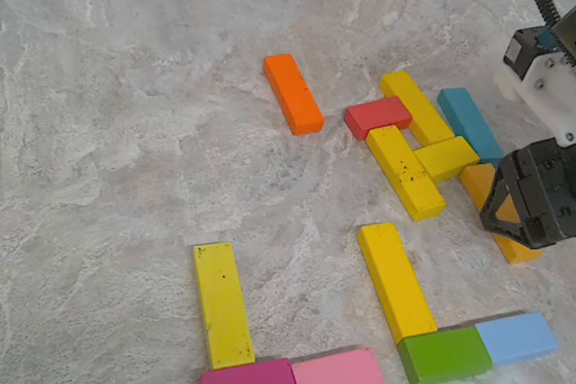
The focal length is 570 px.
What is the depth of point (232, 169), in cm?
46.8
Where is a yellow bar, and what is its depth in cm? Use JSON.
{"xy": [214, 256], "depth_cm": 40.7}
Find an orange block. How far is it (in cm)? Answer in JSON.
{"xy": [299, 108], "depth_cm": 51.4}
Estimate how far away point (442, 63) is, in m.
0.619
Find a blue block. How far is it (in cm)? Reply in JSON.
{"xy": [520, 337], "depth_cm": 41.7}
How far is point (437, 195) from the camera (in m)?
0.478
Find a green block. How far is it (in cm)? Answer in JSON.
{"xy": [447, 355], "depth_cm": 39.6}
